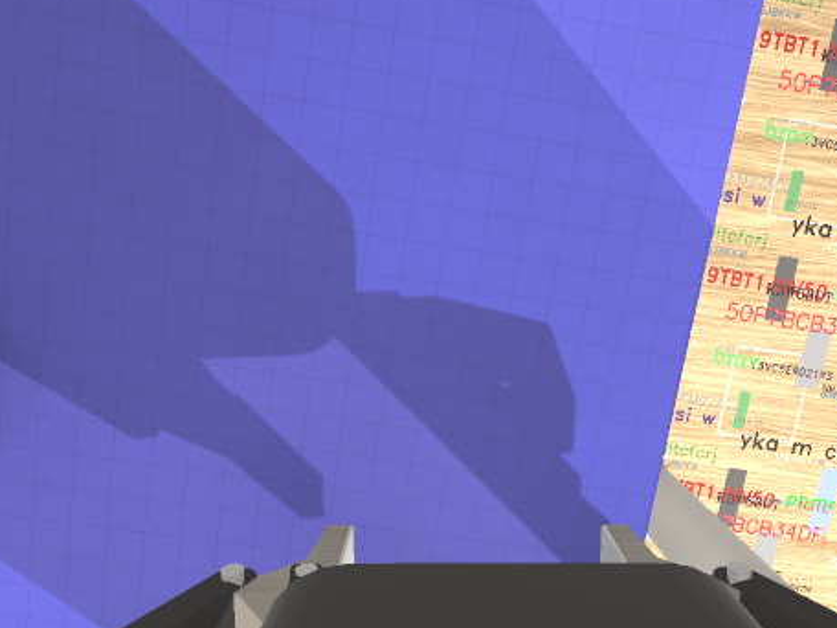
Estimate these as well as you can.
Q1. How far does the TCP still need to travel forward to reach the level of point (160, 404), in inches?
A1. 0.3 in

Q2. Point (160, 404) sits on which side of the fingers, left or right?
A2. Left

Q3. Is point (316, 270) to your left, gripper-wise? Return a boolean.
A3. True

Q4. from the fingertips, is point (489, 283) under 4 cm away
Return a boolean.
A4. False

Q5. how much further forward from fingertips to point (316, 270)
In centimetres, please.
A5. 0.8 cm

